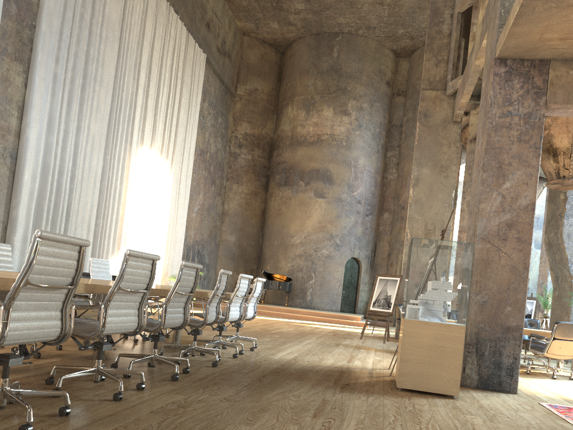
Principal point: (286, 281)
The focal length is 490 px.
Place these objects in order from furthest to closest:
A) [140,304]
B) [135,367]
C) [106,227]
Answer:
[106,227] > [135,367] > [140,304]

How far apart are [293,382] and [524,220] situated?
3.25m

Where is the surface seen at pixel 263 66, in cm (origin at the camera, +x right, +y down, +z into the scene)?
(-98, -934, 2135)

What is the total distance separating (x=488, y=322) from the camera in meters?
5.64

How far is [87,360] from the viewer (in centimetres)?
467

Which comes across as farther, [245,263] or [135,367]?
[245,263]

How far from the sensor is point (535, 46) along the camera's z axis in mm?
5412

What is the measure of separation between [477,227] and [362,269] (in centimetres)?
1461

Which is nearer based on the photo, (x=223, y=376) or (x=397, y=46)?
(x=223, y=376)

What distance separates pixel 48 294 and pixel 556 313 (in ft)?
41.1

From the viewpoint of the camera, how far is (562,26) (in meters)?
4.99

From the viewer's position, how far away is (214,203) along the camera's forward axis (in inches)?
772

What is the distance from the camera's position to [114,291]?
3.28m

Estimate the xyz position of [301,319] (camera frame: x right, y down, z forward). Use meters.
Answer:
(0.54, 1.32, 17.11)

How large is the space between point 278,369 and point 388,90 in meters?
18.4

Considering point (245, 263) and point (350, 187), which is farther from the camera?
point (245, 263)

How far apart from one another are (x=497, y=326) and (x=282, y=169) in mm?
16138

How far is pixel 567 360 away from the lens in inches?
421

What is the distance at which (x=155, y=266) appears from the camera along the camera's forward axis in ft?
12.0

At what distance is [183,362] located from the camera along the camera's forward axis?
519 centimetres

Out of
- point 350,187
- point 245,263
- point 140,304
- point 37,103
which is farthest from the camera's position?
point 245,263

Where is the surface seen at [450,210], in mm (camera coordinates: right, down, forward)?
(4156, -1795, 12486)

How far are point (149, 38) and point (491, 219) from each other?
36.8 ft
